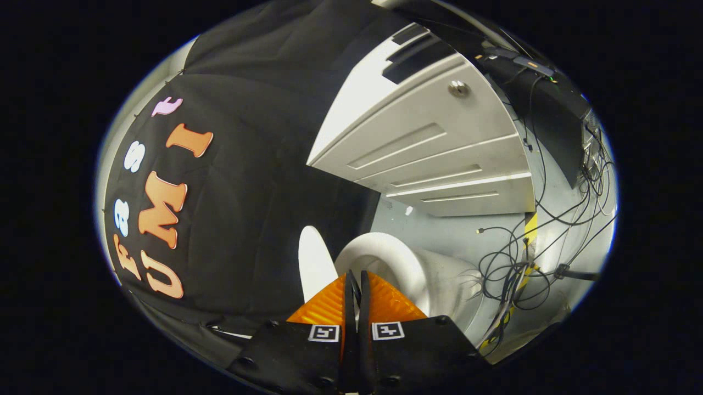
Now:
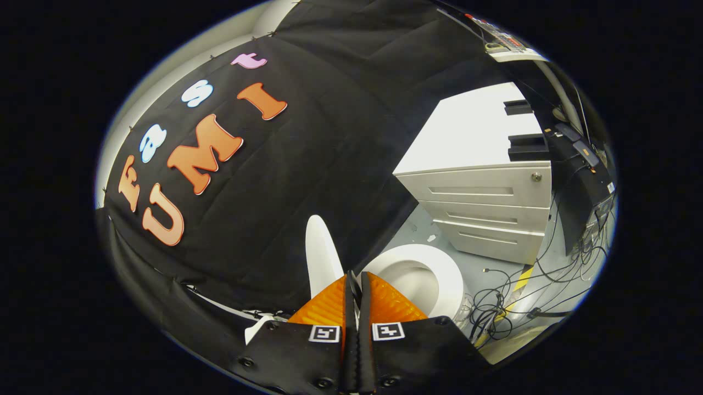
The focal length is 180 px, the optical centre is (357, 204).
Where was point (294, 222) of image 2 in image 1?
[264, 243]
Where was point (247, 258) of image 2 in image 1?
[243, 290]
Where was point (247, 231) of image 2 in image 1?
[230, 266]
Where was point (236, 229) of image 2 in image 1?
[220, 267]
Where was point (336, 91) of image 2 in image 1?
[254, 101]
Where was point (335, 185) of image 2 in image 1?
[289, 193]
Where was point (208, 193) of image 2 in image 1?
[181, 244]
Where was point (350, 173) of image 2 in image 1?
[299, 175]
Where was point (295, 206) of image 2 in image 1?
[259, 227]
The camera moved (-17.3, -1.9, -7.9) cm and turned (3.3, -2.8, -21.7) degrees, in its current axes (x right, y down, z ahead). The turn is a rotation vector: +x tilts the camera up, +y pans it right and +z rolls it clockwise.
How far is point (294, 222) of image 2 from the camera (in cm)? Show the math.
Match in image 1: (264, 243)
Lens distortion: too large to triangulate
Depth by eye ≈ 105.1 cm
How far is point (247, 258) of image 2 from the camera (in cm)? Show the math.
Match in image 1: (243, 290)
Lens distortion: too large to triangulate
Depth by eye ≈ 93.2 cm
